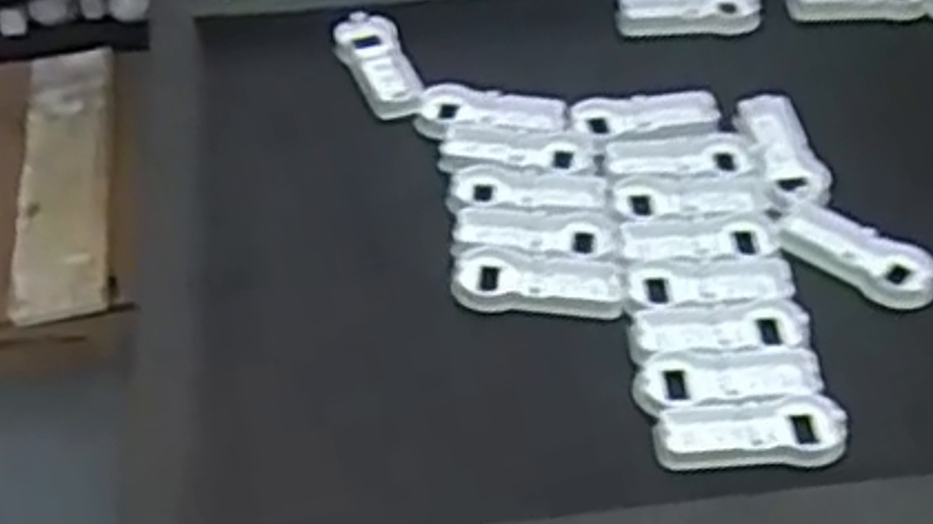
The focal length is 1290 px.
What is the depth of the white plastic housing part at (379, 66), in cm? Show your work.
Opposite edges: (355, 12), (408, 118)
Actual size ≈ 4.7 cm
Size in the image = sqrt((408 - 355)^2 + (118 - 12)^2) = 119 px
Distance from the camera = focal length * actual size / size in the image = 1290 * 4.7 / 119 = 50.9 cm
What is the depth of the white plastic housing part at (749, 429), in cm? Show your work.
Opposite edges: (652, 436), (847, 431)
Actual size ≈ 6.1 cm
Size in the image = sqrt((847 - 652)^2 + (436 - 431)^2) = 195 px
Distance from the camera = focal length * actual size / size in the image = 1290 * 6.1 / 195 = 40.4 cm
